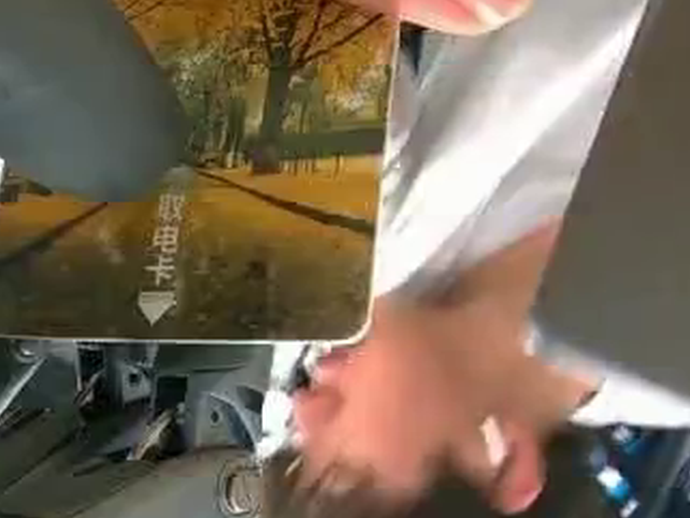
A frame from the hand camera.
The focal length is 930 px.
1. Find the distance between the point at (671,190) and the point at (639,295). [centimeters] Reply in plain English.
1.9 centimeters or so.
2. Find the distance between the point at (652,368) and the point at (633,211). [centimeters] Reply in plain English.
2.6 centimeters or so.
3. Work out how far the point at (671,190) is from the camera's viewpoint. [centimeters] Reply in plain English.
Estimated at 16.2 centimeters.
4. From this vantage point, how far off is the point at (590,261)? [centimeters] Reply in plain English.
Somewhere near 15.7 centimeters.
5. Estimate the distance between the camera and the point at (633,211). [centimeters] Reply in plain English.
16.0 centimeters or so.
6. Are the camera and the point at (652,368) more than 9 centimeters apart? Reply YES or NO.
YES
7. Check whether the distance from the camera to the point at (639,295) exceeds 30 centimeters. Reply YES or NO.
NO
